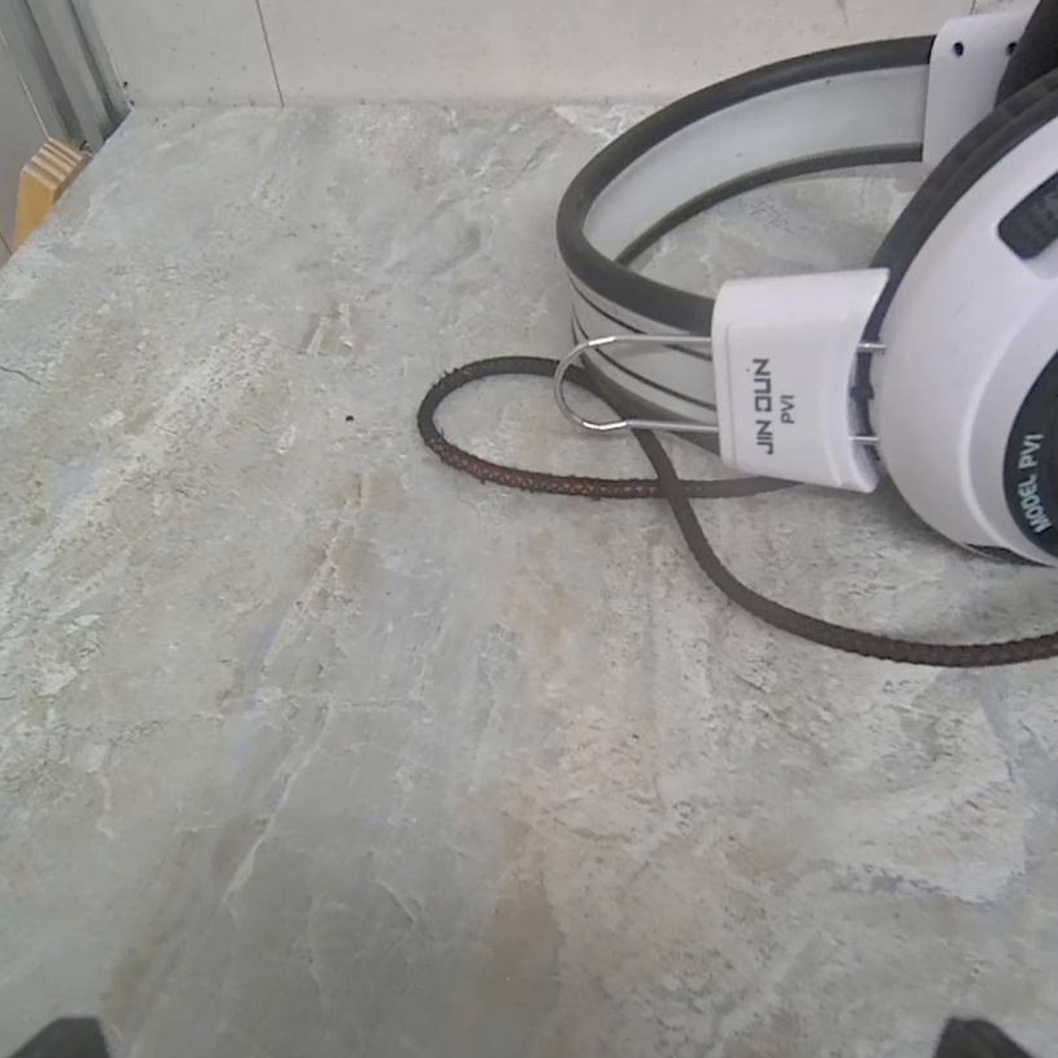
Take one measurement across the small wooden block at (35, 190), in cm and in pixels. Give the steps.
True size ≈ 4.1 cm
Opposite edges: (14, 219), (71, 143)
Size in pixels = √((71 − 14)² + (219 − 143)²) = 95 px
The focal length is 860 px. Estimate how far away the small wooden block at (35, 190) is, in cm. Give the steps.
Depth = focal length × true size / size in pixels = 860 × 4.1 / 95 = 37.1 cm
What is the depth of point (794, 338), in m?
0.180
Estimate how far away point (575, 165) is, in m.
0.335
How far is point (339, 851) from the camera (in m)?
0.176
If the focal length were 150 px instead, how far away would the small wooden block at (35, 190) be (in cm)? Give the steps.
Depth = focal length × true size / size in pixels = 150 × 4.1 / 95 = 6.5 cm
